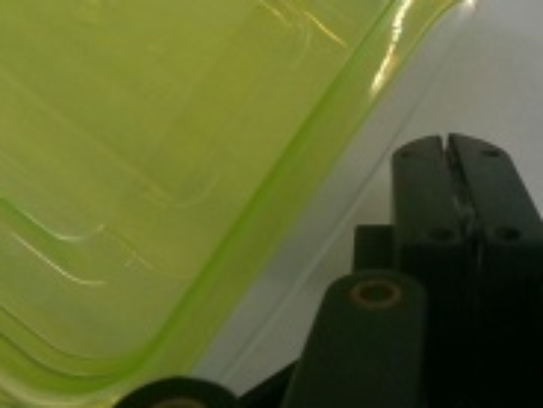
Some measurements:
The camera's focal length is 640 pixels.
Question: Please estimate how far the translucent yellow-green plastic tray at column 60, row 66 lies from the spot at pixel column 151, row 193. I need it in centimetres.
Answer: 4.1 cm

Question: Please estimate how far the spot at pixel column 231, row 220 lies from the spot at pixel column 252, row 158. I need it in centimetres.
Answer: 1.6 cm

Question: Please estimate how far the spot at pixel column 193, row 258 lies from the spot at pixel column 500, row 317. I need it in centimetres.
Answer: 10.1 cm

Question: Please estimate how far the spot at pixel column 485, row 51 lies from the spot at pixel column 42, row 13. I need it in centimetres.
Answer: 11.4 cm

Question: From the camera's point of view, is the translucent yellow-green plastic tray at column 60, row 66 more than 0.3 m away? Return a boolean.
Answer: False

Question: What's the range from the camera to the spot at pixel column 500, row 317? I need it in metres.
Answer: 0.076 m

